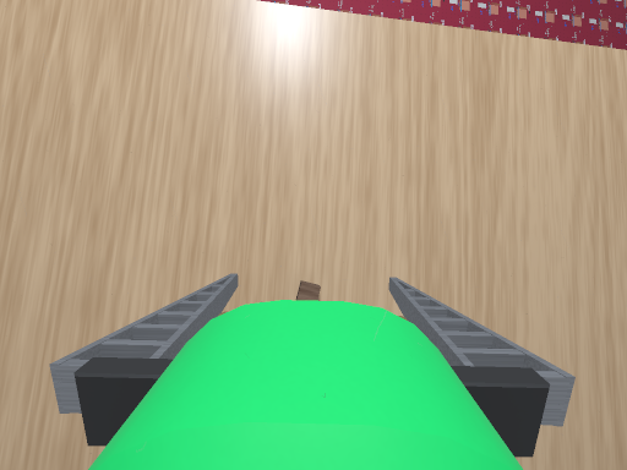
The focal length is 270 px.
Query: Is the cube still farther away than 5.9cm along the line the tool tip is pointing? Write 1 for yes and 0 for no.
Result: 1
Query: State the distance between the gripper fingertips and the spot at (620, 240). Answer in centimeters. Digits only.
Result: 43.8
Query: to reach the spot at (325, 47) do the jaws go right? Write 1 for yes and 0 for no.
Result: 1
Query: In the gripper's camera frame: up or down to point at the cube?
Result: down
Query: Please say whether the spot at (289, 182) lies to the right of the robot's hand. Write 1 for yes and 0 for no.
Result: 0
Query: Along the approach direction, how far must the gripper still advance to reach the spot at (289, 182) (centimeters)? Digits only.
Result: 19.2
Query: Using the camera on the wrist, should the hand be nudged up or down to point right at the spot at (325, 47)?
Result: up
